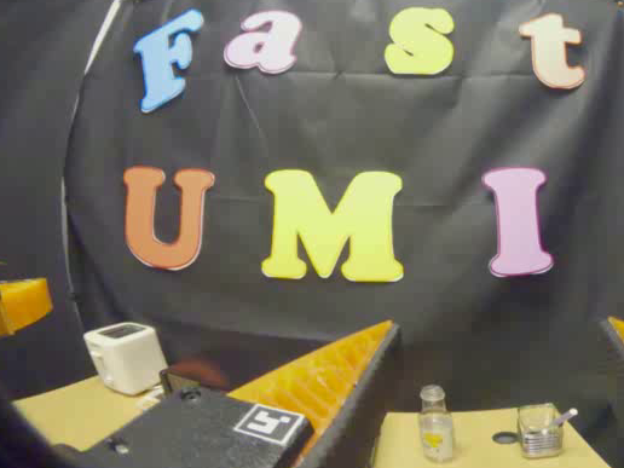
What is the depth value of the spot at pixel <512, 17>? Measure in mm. About 931 millimeters.
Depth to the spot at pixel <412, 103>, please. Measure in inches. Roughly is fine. Estimated at 38 inches.
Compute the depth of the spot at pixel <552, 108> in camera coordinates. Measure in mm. Roughly 871 millimeters.
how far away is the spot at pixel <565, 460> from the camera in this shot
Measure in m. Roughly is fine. Looks like 0.50 meters.
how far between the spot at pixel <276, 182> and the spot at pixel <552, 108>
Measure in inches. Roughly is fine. Best guess: 32 inches.
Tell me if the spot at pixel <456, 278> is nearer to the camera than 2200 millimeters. Yes.
